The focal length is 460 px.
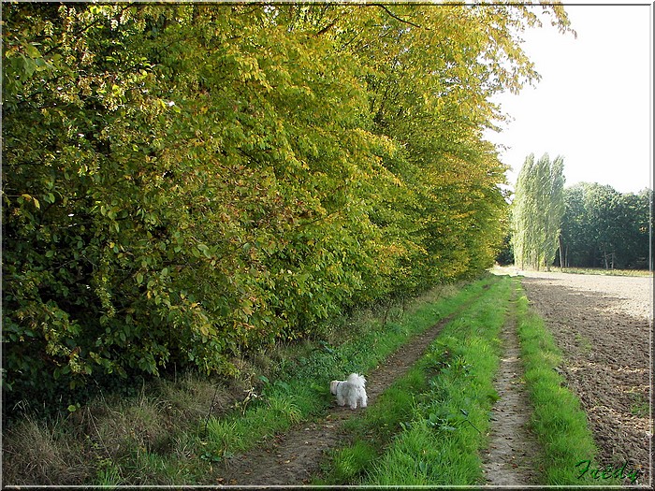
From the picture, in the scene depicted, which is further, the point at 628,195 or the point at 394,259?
the point at 628,195

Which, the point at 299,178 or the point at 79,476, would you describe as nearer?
the point at 79,476

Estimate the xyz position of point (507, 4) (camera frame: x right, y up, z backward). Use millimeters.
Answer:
(2317, 3106, -5949)

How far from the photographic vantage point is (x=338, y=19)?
6711 millimetres

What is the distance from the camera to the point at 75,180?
3.95m

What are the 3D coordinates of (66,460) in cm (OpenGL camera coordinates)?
(-238, -197, -423)

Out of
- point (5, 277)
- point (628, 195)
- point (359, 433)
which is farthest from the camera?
point (628, 195)

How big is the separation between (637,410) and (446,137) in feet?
28.6

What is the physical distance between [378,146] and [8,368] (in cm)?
558

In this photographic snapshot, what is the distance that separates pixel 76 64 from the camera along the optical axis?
4.29m

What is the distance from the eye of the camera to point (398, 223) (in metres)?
11.6

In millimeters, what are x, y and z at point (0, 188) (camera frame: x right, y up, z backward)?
(-2478, 432, -3504)

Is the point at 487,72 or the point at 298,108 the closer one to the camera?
the point at 298,108

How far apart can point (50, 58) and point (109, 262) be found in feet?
5.67

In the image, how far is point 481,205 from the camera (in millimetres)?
17969

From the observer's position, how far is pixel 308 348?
8688mm

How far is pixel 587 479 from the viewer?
13.2ft

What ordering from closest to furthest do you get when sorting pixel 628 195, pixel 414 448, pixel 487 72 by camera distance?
pixel 414 448 → pixel 487 72 → pixel 628 195

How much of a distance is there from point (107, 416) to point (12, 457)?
95 cm

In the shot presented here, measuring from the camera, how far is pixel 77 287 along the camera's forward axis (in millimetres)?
4641

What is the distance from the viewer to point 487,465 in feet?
15.0

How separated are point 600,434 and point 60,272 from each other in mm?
5827

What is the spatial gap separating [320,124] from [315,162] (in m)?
0.60
